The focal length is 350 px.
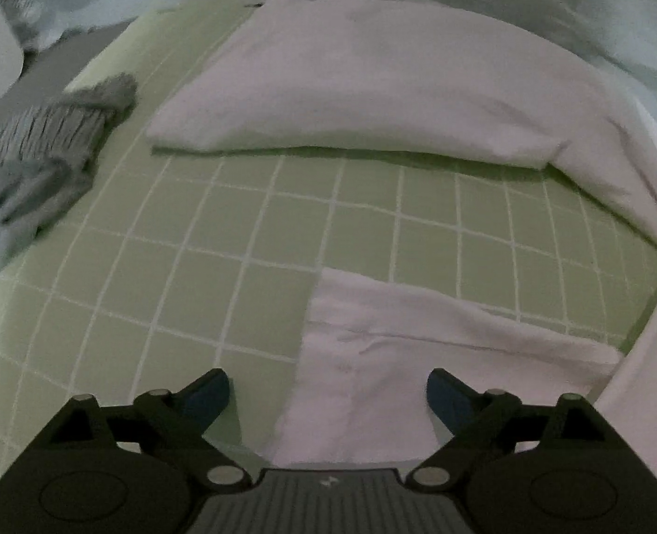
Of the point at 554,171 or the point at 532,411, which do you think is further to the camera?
the point at 554,171

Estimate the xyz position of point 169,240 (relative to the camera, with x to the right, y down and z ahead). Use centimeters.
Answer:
(-9.2, -1.6, 18.8)

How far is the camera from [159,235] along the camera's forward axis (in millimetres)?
190

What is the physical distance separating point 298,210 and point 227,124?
0.088 meters

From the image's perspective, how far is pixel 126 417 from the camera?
0.081m

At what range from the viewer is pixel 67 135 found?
0.630 ft

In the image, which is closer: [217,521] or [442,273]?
[217,521]

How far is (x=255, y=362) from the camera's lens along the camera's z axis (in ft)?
0.523

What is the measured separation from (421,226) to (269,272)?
9.0 centimetres

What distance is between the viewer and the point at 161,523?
4.1 cm

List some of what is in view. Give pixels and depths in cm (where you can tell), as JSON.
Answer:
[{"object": "green grid mat", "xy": [236, 242], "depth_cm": 18.9}, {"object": "white garment", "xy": [366, 78]}, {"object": "crumpled grey garment", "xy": [35, 153]}]

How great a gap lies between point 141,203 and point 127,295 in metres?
0.064

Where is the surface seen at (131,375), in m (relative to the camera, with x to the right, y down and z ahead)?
(-0.101, 0.053, 0.152)

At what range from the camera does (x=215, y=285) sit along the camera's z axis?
17.7 centimetres

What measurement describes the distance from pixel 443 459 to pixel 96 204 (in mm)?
244

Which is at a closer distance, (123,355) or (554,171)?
(123,355)

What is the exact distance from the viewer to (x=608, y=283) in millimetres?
188

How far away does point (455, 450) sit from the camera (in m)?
0.066
